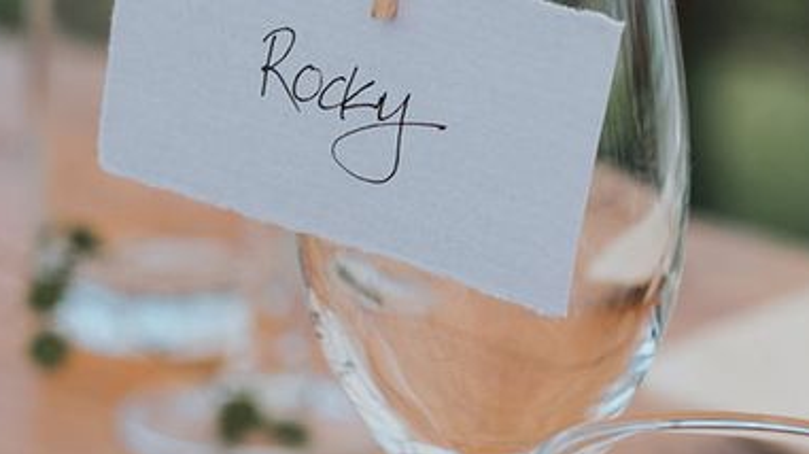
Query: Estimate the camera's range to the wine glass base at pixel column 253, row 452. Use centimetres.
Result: 109.8
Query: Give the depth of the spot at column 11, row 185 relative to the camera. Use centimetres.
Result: 134.8
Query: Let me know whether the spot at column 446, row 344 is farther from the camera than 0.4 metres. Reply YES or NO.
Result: YES
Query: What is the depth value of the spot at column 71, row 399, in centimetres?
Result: 114.2
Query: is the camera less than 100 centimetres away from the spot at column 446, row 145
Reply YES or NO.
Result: YES
